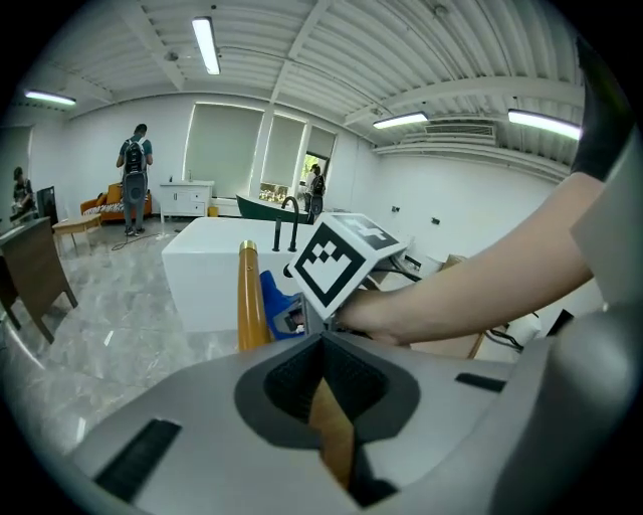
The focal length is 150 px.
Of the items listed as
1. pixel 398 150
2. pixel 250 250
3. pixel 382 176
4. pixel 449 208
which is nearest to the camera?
pixel 250 250

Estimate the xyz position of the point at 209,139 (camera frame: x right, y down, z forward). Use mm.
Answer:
(-2322, -2514, 2279)

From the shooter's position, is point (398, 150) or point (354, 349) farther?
point (398, 150)

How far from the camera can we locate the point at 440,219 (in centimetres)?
268.0

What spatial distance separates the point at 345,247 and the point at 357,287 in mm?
30

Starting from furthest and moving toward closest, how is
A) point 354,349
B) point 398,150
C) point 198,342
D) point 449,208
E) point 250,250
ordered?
point 398,150
point 449,208
point 198,342
point 250,250
point 354,349

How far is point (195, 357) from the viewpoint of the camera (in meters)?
0.62

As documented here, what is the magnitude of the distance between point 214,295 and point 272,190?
3.43 meters

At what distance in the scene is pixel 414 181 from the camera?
122.89 inches

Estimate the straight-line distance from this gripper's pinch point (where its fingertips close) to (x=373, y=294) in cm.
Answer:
5.3

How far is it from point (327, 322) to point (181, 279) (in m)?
0.88

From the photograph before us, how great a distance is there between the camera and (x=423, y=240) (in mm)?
3034

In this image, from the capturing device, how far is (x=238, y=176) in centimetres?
298.1

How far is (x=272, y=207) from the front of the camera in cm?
220.6

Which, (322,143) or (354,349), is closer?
(354,349)

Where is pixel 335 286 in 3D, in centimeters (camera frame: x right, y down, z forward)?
(1.1, 2.1, 11.5)

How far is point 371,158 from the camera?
3.79m

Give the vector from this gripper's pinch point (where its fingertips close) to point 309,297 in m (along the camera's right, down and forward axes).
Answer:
(-0.017, -0.021, 0.017)

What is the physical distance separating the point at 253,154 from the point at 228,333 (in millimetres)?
3594

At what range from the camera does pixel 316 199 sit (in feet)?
10.64

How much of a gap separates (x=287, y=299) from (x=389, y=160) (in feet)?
16.11

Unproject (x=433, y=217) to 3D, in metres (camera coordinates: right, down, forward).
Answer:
(2.470, -0.894, 2.810)

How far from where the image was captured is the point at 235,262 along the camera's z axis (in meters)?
0.72

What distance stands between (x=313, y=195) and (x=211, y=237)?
2.75 meters

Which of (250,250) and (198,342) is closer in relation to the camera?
(250,250)

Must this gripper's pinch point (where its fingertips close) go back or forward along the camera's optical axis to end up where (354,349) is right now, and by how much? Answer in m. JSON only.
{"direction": "back", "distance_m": 0.033}

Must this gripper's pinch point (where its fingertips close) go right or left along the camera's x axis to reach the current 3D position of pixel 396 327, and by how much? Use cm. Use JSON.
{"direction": "right", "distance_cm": 5.7}
